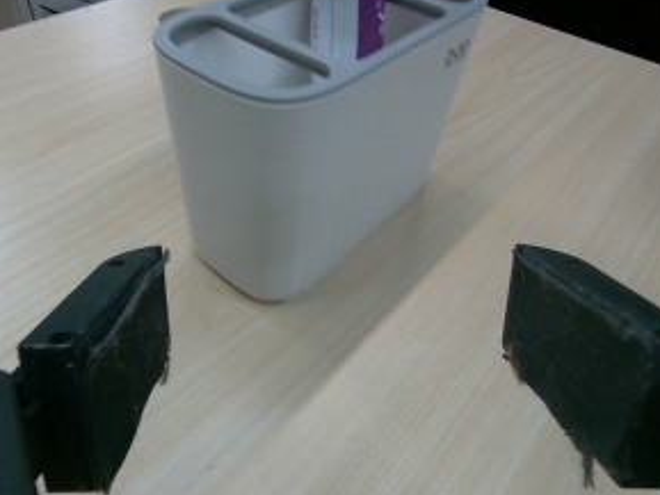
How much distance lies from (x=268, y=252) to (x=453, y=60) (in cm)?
11.9

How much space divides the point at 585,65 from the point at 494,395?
359mm

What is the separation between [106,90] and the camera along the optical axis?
0.350 m

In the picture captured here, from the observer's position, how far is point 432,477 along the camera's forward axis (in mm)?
189

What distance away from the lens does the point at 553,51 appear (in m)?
0.462

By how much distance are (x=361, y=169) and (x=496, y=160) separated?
159 mm

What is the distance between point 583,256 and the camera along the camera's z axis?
0.280 meters

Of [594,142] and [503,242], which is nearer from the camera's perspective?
[503,242]

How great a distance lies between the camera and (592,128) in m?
0.374

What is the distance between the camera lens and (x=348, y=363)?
0.218 meters

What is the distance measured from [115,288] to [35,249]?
20.1 centimetres

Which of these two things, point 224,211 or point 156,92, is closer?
point 224,211

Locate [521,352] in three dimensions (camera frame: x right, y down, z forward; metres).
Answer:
(0.036, 0.020, 0.096)

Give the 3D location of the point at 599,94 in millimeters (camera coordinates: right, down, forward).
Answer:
(218, -124, 412)

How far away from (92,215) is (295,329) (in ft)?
0.433

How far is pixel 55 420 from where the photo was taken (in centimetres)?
6.4

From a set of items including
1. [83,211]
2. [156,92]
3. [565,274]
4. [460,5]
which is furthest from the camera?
[156,92]

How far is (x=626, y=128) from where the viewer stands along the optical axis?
1.242ft

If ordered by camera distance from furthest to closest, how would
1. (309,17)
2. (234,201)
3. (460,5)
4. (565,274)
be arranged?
(309,17) → (460,5) → (234,201) → (565,274)

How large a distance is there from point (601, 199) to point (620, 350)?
0.280 metres

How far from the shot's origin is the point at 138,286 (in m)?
0.082

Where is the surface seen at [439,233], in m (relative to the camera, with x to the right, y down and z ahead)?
(0.060, -0.008, 0.280)
